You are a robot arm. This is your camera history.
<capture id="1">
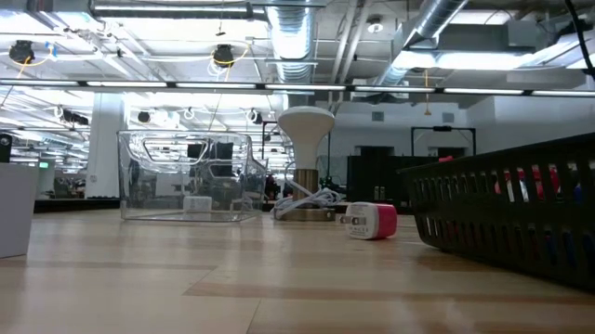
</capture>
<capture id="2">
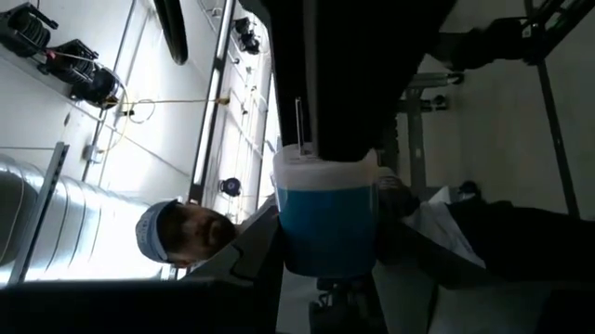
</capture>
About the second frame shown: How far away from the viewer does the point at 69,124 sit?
approximately 2.26 meters
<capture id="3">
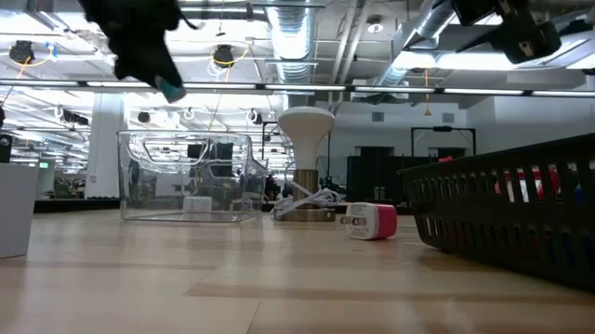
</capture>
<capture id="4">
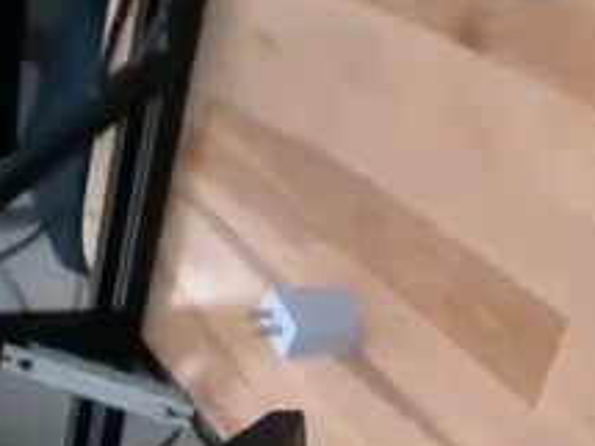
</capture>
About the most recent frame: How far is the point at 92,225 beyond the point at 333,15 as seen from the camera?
approximately 0.25 meters
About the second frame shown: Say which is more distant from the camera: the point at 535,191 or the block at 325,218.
the point at 535,191
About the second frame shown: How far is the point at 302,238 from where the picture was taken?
approximately 0.09 meters
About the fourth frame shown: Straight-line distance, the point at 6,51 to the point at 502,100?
approximately 0.68 meters
